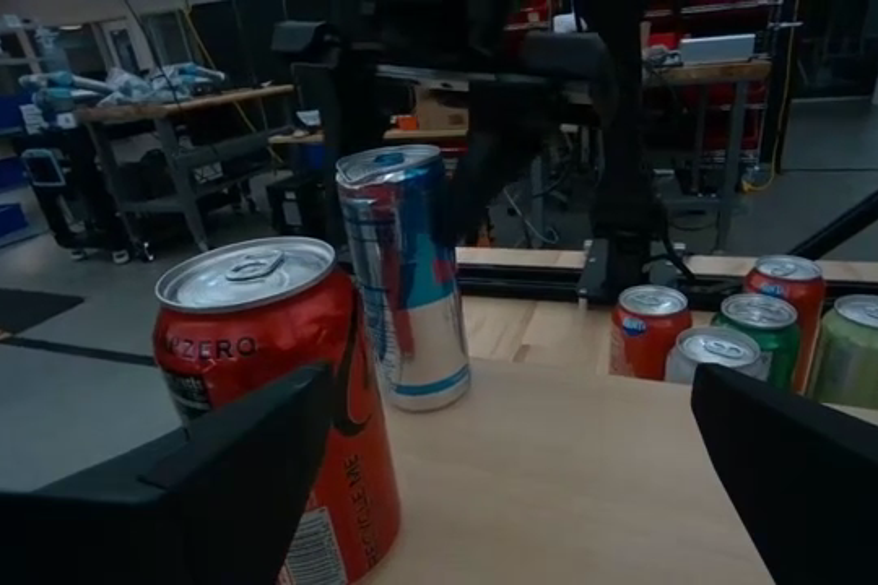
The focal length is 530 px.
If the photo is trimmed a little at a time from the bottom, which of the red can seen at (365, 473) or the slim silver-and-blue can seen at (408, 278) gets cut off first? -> The red can
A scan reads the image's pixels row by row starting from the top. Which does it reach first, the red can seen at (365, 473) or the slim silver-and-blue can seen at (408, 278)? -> The slim silver-and-blue can
